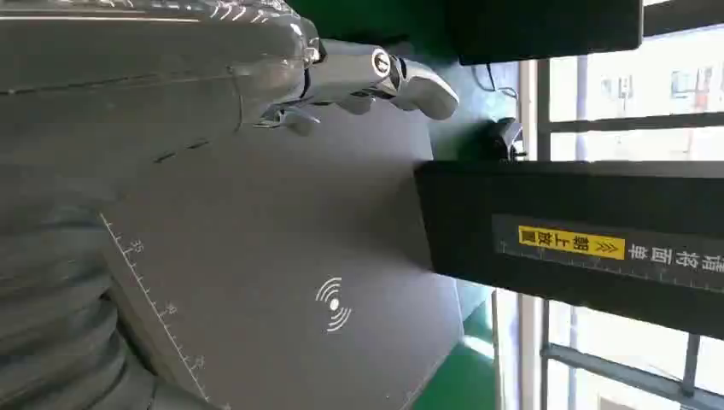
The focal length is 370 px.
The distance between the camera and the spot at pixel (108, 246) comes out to 11.8 centimetres.
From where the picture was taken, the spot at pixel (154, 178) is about 12.5 centimetres away.
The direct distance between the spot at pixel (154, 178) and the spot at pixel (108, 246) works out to 2.6 centimetres.
